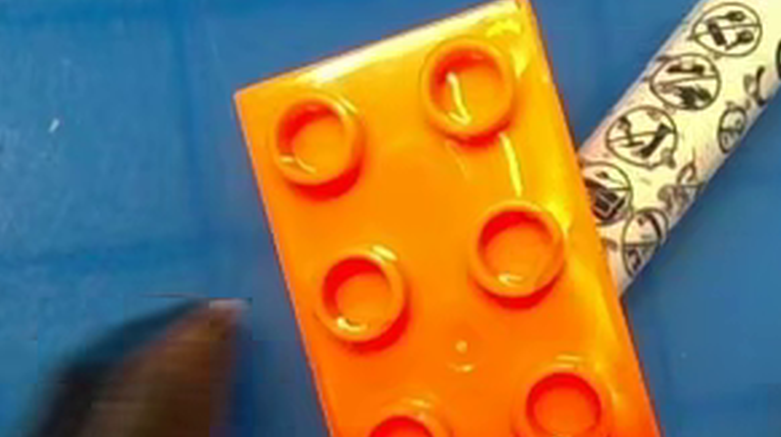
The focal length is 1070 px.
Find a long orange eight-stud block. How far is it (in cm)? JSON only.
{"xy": [468, 344], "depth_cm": 10.2}
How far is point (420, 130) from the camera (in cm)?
10.4
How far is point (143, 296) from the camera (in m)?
0.114
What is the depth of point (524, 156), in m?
0.103
